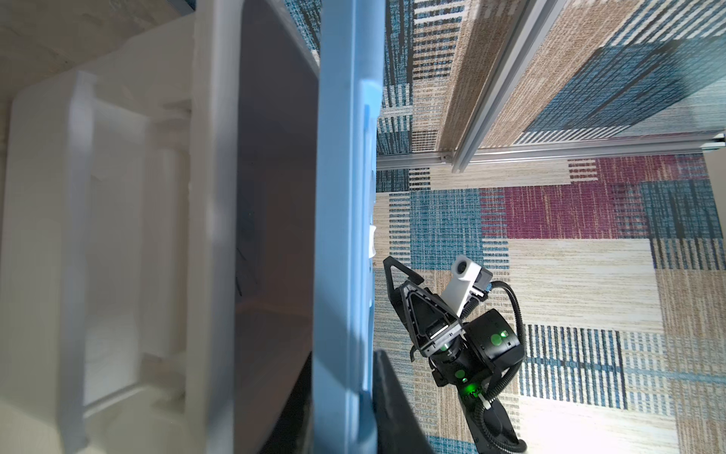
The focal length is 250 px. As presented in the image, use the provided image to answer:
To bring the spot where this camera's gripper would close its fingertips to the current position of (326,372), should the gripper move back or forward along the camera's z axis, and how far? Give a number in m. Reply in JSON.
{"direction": "back", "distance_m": 0.033}

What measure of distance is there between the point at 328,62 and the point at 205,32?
0.05 meters

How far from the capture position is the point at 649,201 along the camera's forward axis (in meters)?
0.62

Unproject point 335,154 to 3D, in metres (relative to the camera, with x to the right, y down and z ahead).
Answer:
(-0.003, -0.015, 0.064)

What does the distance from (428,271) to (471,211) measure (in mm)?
198

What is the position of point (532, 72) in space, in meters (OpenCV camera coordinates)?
(0.302, -0.225, 0.414)

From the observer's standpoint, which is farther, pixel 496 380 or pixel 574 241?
pixel 574 241

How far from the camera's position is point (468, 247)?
2.304ft

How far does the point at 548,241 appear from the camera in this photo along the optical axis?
2.155 feet

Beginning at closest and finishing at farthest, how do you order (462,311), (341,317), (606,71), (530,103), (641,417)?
(341,317) → (462,311) → (606,71) → (530,103) → (641,417)

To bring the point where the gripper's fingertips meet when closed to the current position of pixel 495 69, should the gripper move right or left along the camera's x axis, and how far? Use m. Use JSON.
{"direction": "right", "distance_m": 0.208}

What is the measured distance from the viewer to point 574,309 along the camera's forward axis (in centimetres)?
62.3

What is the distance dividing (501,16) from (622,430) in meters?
0.84

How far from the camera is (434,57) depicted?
1.313ft

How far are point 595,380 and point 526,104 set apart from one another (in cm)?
61.6

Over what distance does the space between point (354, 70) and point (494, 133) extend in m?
0.67

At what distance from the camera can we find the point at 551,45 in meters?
0.36

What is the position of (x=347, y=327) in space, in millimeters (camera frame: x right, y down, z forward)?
(0, 25, 62)

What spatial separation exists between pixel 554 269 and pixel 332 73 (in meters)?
0.80

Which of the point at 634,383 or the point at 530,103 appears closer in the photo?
the point at 530,103

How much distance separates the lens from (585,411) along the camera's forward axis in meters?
0.59

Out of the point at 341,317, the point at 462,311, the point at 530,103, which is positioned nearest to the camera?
the point at 341,317

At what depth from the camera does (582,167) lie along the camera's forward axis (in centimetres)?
66.2

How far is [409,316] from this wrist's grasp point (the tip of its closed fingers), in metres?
0.26

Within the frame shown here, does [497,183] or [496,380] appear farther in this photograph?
[497,183]

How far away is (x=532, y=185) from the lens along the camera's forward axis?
0.68 m

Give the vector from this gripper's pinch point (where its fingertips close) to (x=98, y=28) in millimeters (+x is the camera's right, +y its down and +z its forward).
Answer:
(-198, -192, 107)
